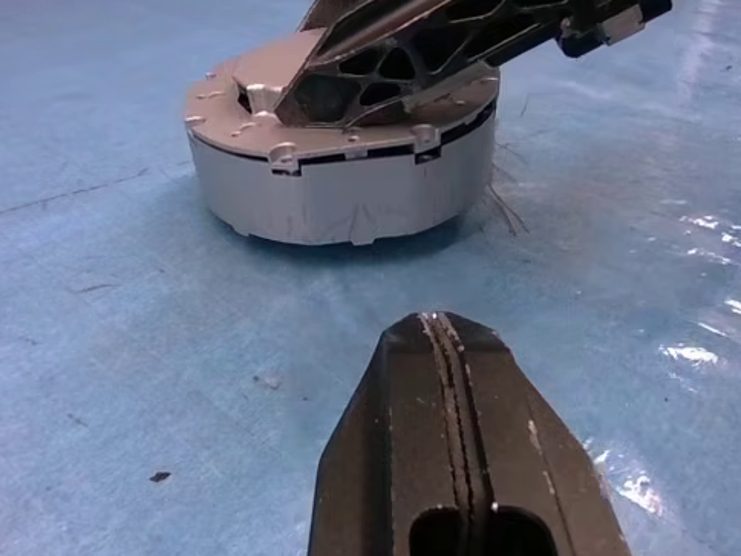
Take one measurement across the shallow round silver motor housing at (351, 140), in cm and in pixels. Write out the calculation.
Real size ≈ 8.4 cm
Edge pixels: (187, 127), (492, 153)
Size in pixels = √((492 − 187)² + (153 − 127)²) = 306 px
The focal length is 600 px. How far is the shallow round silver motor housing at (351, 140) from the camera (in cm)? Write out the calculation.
Depth = focal length × real size ÷ size in pixels = 600 × 8.4 ÷ 306 = 16.5 cm
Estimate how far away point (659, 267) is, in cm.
17.3
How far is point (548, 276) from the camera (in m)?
0.17
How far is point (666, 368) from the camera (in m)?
0.14
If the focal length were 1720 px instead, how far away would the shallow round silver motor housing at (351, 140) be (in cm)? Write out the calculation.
Depth = focal length × real size ÷ size in pixels = 1720 × 8.4 ÷ 306 = 47.2 cm
